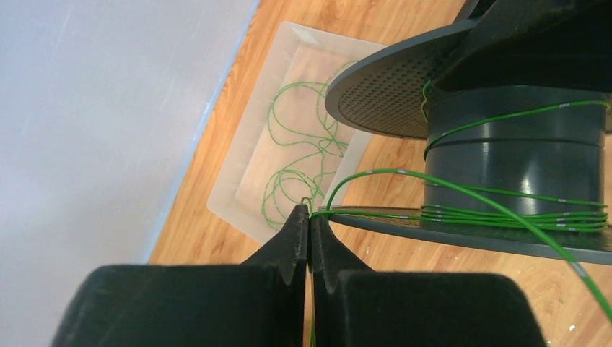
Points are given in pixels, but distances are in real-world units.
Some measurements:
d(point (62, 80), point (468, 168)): 44.8 cm.
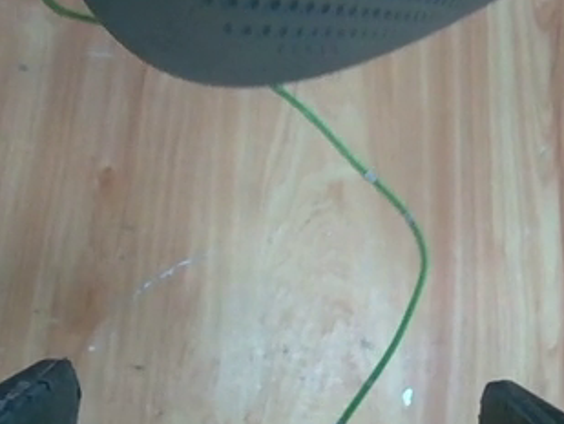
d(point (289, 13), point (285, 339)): 20.4 cm.
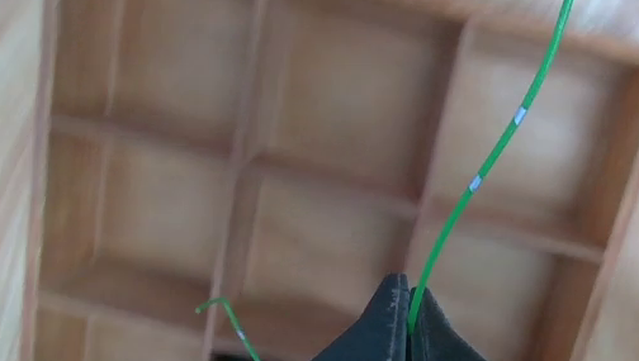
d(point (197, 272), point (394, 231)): 11.0 cm.
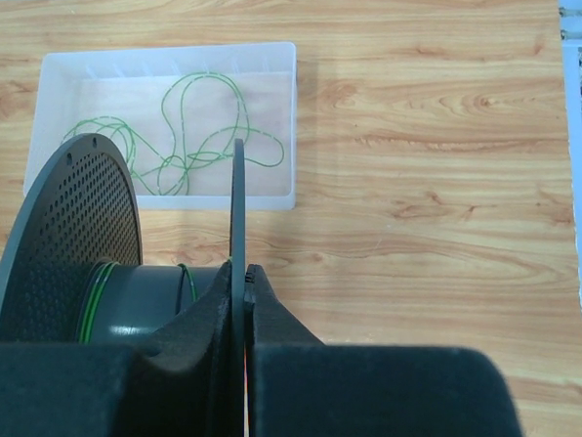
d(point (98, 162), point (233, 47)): 33.2 cm.
